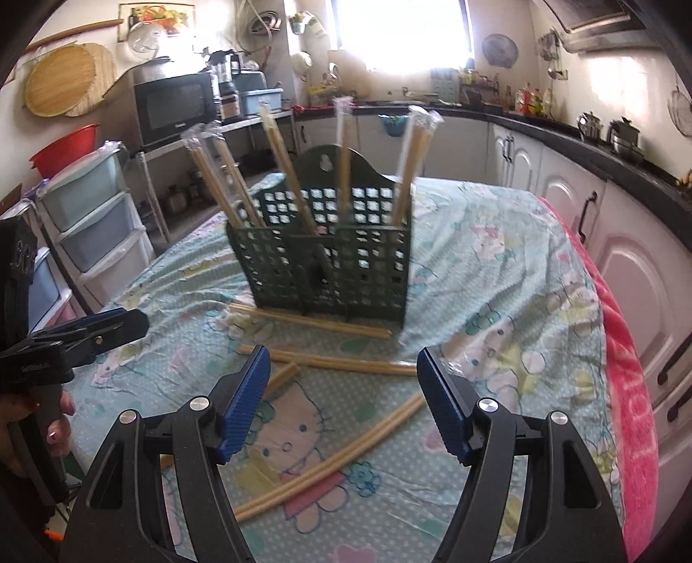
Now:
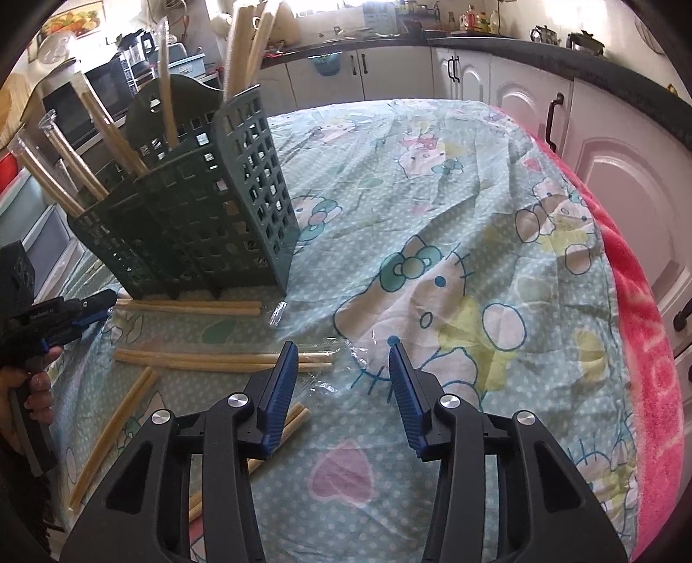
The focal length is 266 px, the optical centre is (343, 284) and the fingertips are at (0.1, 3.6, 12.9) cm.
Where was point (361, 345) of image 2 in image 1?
[457, 362]
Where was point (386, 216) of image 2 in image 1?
[467, 287]
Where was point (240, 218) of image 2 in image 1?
[400, 275]
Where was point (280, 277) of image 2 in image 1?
[405, 316]
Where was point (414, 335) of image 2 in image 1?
[484, 360]
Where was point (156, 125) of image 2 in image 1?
[319, 179]
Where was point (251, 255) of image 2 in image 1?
[391, 298]
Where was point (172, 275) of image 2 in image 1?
[312, 298]
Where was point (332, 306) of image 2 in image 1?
[438, 339]
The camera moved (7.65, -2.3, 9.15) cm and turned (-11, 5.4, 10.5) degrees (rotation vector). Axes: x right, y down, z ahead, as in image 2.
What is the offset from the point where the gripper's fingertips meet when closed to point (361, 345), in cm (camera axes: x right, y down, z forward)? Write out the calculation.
In image 1: (457, 362)
Lens distortion: too large to triangulate
Depth by eye ≈ 13.9 cm
Right of the camera = (x - centre x) · depth / focal length = (361 - 343) · 13.9 / 266 = 0.9 cm
Down from the camera = (y - centre y) · depth / focal length = (345 - 284) · 13.9 / 266 = 3.2 cm
From the fingertips = (right, down, depth) - fingertips = (0.9, 3.2, 13.9) - (0.1, 3.6, 12.9) = (0.8, -0.4, 1.0) cm
Would closing now pinch that exact spot? maybe
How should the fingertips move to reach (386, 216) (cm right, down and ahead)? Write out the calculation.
In image 1: (467, 287)
Lens distortion: too large to triangulate
Depth by eye ≈ 20.1 cm
Right of the camera ≈ 3.4 cm
Down from the camera ≈ -5.3 cm
From the fingertips = (right, down, depth) - fingertips = (3.4, -5.3, 20.1) - (0.1, 3.6, 12.9) = (3.3, -8.9, 7.2) cm
Would closing now pinch that exact spot? no
